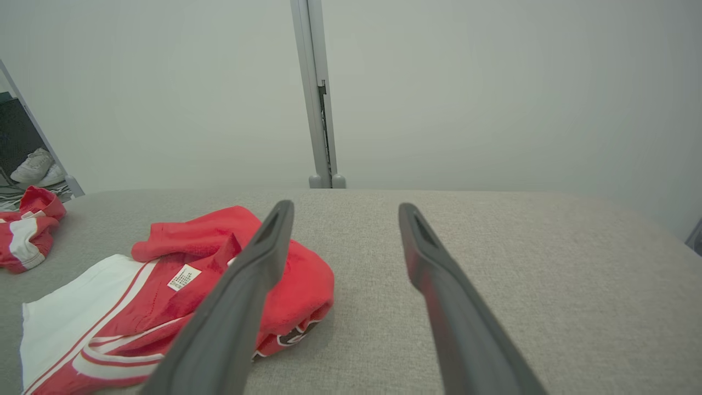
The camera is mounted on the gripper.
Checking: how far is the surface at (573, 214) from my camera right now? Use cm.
approx. 35.9 cm

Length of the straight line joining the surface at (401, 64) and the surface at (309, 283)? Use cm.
approx. 55.5 cm

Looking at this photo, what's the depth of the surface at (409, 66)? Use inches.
approx. 23.5 in

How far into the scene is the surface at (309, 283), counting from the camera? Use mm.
approx. 202 mm

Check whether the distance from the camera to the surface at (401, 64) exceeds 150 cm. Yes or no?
no

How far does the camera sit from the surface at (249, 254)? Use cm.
approx. 8.0 cm

